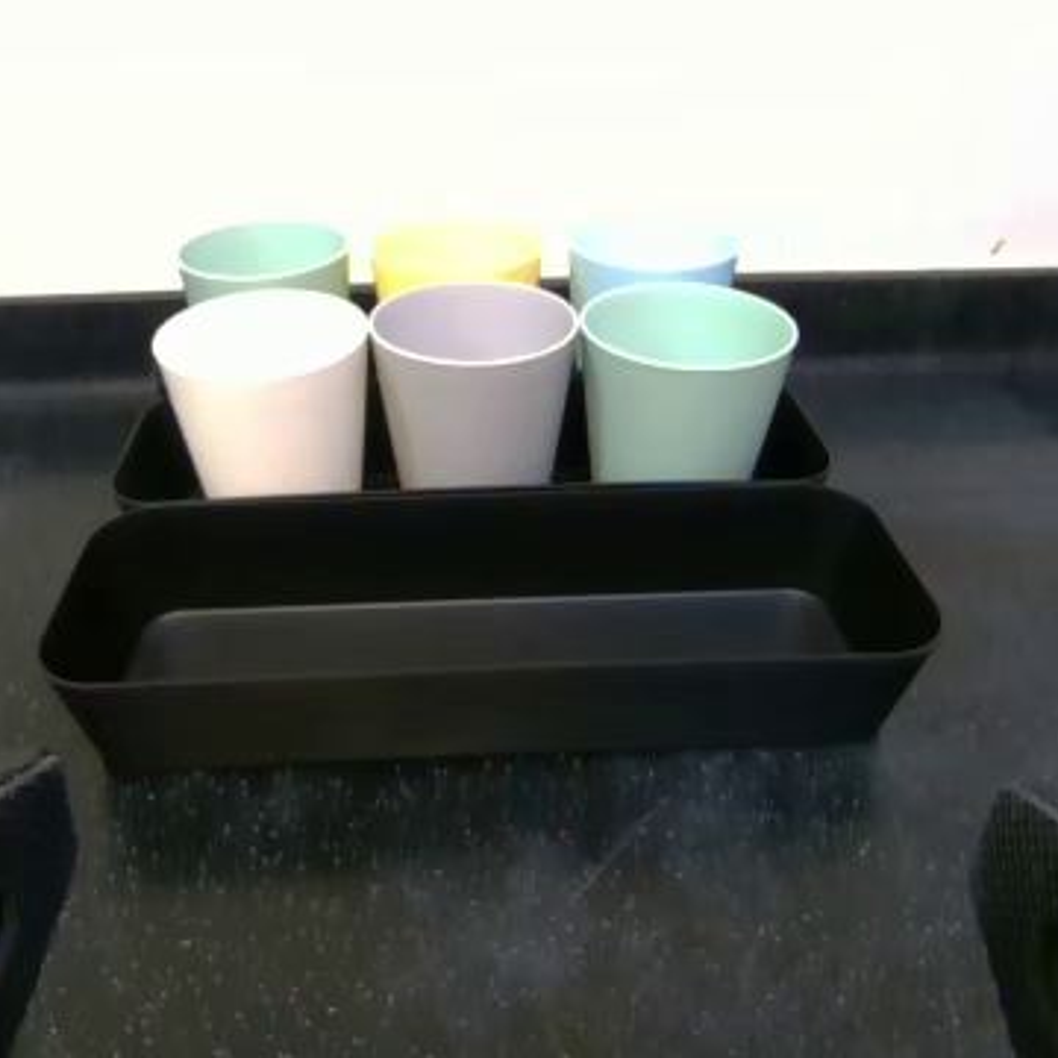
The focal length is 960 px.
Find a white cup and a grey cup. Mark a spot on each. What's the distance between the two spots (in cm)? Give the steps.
White cup: at (280, 336), depth ~ 36.1 cm
Grey cup: at (471, 339), depth ~ 38.1 cm
Offset in the image plane ~ 7.2 cm
Depth offset = 38.1 - 36.1 = 2.0 cm
Total distance = sqrt(offset in the image plane**2 + depth offset**2) = sqrt(7.2**2 + 2.0**2) = 7.5 cm
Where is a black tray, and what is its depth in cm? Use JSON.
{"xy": [536, 618], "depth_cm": 34.2}
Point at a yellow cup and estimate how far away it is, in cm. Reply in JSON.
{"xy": [477, 248], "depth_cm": 41.5}
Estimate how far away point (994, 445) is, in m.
0.438
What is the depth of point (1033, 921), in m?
0.088
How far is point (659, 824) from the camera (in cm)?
27.0
